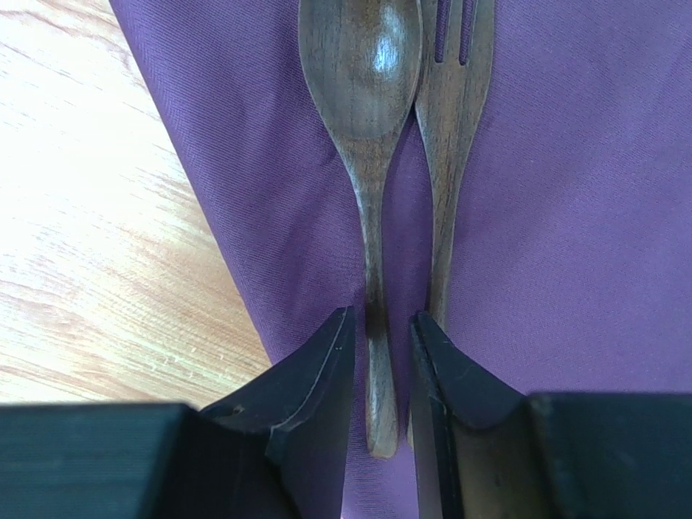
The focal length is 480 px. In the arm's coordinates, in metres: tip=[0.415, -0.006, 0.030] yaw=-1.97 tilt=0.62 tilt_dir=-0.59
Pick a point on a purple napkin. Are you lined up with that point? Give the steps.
Purple napkin: at (657, 252)
Where the gripper would land if it went straight down: (377, 313)
Gap right in the picture ≈ 0.097 m
Gap up in the picture ≈ 0.016 m
Picture right, in the arm's axes = (cos(yaw), sin(yaw)) = (cos(-1.97), sin(-1.97)) = (-0.389, -0.921)
Picture up, in the arm's axes = (-sin(yaw), cos(yaw)) = (0.921, -0.389)
Move = gap right * picture right + gap up * picture up = 0.097 * (-0.389, -0.921) + 0.016 * (0.921, -0.389) = (-0.023, -0.096) m
Goal = tip + move = (0.415, -0.006) + (-0.023, -0.096) = (0.392, -0.102) m
Distance to move = sqrt((-0.023)^2 + (-0.096)^2) = 0.099 m
Lined up (within 0.02 m)? 0.099 >= 0.02, so no
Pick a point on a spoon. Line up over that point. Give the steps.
Spoon: at (359, 34)
Where the gripper would land if it went straight down: (377, 313)
Gap right in the picture ≈ -0.005 m
Gap up in the picture ≈ 0.083 m
Picture right, in the arm's axes = (cos(yaw), sin(yaw)) = (cos(-1.97), sin(-1.97)) = (-0.389, -0.921)
Picture up, in the arm's axes = (-sin(yaw), cos(yaw)) = (0.921, -0.389)
Move = gap right * picture right + gap up * picture up = -0.005 * (-0.389, -0.921) + 0.083 * (0.921, -0.389) = (0.078, -0.028) m
Goal = tip + move = (0.415, -0.006) + (0.078, -0.028) = (0.493, -0.034) m
Distance to move = sqrt(0.078^2 + (-0.028)^2) = 0.083 m
Lined up already (within 0.02 m)? 0.083 >= 0.02, so no
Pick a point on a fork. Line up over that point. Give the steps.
Fork: at (457, 61)
Where the gripper would land if it went straight down: (377, 313)
Gap right in the picture ≈ 0.023 m
Gap up in the picture ≈ 0.076 m
Picture right, in the arm's axes = (cos(yaw), sin(yaw)) = (cos(-1.97), sin(-1.97)) = (-0.389, -0.921)
Picture up, in the arm's axes = (-sin(yaw), cos(yaw)) = (0.921, -0.389)
Move = gap right * picture right + gap up * picture up = 0.023 * (-0.389, -0.921) + 0.076 * (0.921, -0.389) = (0.061, -0.051) m
Goal = tip + move = (0.415, -0.006) + (0.061, -0.051) = (0.476, -0.057) m
Distance to move = sqrt(0.061^2 + (-0.051)^2) = 0.080 m
Lined up already (within 0.02 m)? 0.080 >= 0.02, so no
